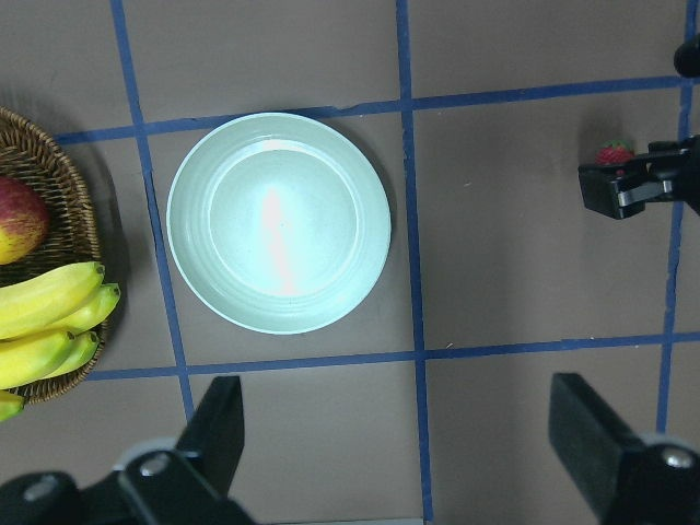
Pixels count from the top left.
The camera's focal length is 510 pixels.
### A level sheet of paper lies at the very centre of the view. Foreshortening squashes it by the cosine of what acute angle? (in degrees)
15

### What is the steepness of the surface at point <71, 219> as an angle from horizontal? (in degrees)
28

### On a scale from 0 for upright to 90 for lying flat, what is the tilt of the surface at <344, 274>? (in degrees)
71

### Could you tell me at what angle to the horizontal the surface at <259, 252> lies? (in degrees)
1

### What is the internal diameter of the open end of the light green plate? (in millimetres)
186

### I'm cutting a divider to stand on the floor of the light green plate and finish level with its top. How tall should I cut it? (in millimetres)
17

